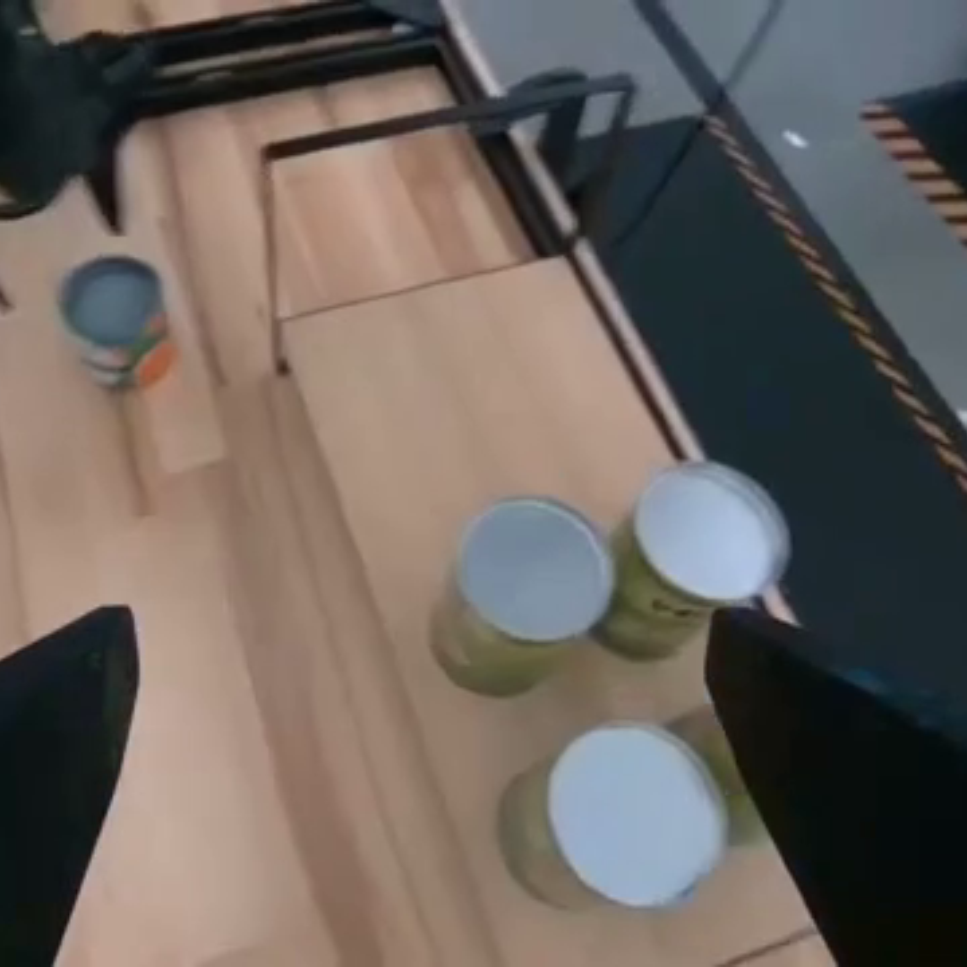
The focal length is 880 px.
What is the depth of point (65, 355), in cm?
58.2
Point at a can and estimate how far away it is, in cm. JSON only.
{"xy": [530, 586], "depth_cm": 37.3}
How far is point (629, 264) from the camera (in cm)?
173.5
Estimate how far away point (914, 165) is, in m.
1.914
